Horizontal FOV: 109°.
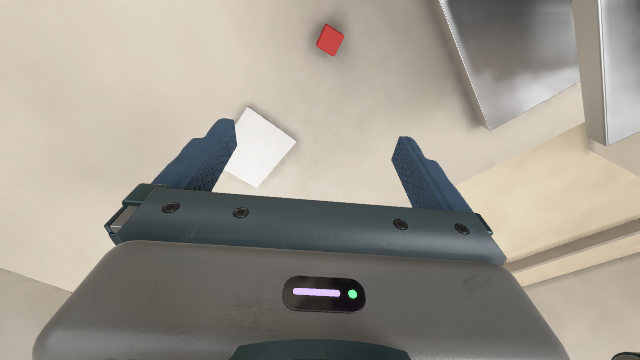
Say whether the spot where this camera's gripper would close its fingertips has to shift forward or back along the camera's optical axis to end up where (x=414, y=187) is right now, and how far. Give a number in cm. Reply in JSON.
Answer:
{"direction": "back", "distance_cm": 3.1}

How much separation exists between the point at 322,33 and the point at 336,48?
0.083 feet

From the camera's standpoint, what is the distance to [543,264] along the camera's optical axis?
2.041 m

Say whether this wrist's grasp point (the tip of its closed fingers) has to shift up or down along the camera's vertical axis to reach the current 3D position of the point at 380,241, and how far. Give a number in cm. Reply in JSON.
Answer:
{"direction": "down", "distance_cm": 4.6}

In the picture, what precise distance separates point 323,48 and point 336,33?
0.078 feet

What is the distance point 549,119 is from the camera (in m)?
0.400

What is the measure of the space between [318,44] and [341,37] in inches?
1.22

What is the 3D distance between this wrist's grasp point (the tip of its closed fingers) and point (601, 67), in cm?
21.1

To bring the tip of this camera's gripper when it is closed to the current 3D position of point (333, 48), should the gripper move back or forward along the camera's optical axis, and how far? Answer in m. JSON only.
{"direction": "forward", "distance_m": 0.146}

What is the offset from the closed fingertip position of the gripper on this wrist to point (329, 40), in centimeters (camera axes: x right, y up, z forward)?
(1.4, 15.5, 14.1)

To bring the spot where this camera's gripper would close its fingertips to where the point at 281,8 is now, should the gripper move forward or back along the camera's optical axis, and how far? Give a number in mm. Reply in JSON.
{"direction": "forward", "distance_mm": 142}

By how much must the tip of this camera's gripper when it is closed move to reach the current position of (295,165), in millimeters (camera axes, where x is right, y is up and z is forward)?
(-46, 1, 292)

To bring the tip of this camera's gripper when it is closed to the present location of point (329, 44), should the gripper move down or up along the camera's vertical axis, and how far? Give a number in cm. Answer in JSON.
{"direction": "up", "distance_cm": 15.1}

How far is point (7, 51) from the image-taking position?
33.1 centimetres

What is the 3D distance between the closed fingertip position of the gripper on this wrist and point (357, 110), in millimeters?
251

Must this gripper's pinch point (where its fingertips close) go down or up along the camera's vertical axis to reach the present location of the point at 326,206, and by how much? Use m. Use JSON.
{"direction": "down", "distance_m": 0.036}

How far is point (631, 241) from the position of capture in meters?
1.855

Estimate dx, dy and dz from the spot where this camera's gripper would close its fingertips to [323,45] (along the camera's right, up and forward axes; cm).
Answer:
(0.7, 15.0, 14.4)

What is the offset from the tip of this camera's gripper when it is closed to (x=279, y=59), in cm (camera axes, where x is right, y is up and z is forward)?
(-5.8, 15.0, 17.9)

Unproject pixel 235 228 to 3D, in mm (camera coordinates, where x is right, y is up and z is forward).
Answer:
(-24, -14, 66)
